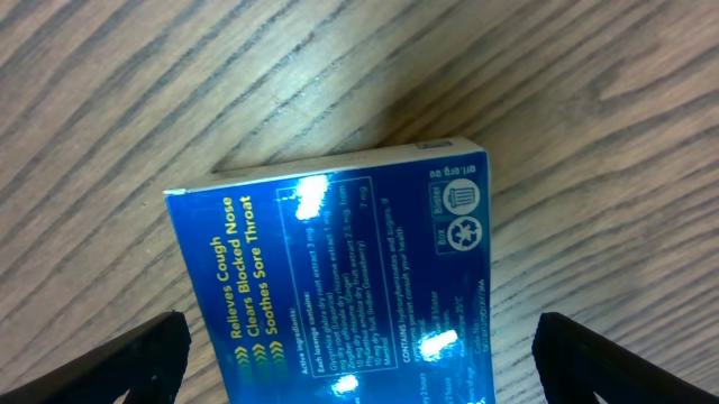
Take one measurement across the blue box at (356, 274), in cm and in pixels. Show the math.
Actual span ≈ 7.8 cm
Edges: (191, 278), (488, 271)
Span in pixels = sqrt((488 - 191)^2 + (278 - 271)^2) = 297 px
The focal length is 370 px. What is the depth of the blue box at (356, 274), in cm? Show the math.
Depth = focal length * actual span / span in pixels = 370 * 7.8 / 297 = 9.7 cm
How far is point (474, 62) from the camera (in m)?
0.107
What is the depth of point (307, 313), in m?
0.098
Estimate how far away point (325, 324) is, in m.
0.099
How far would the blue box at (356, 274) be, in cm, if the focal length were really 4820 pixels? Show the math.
Depth = focal length * actual span / span in pixels = 4820 * 7.8 / 297 = 126.6 cm
